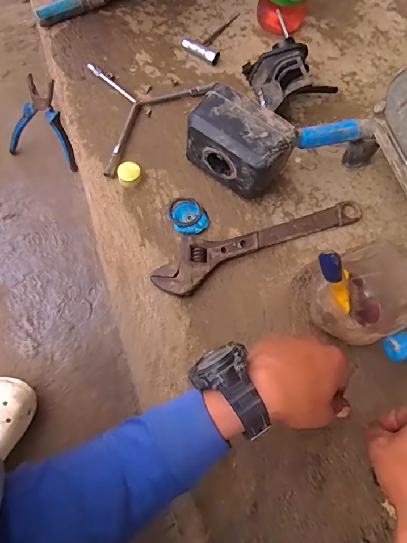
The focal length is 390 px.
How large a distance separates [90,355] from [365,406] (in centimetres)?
43.2

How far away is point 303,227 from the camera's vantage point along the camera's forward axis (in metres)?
0.521

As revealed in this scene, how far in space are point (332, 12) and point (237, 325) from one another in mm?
599

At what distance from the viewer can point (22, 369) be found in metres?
0.650

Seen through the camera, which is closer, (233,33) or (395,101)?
(395,101)

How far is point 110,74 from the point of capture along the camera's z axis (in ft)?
1.856

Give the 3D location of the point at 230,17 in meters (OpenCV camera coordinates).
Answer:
(0.046, -0.445, 0.639)

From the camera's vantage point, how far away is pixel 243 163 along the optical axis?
45.3 centimetres

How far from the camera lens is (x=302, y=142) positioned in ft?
1.593

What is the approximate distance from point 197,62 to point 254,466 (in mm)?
571

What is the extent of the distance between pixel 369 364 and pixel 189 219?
27.9 cm

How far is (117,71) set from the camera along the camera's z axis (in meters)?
0.574

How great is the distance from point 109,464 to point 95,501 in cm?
2.7

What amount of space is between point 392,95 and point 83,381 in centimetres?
59.6

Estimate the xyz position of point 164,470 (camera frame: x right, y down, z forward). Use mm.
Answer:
(-31, 152, 315)

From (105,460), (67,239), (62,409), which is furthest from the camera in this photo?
(67,239)

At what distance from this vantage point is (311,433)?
1.477 feet

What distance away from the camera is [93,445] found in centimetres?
33.7

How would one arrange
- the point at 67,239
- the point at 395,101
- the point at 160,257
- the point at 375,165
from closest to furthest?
the point at 395,101 → the point at 160,257 → the point at 375,165 → the point at 67,239

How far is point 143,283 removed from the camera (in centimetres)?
48.2

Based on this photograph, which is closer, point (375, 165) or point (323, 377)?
point (323, 377)

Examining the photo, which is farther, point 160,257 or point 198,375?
point 160,257

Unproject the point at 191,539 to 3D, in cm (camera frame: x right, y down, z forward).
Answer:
(-1.4, 26.2, 41.0)
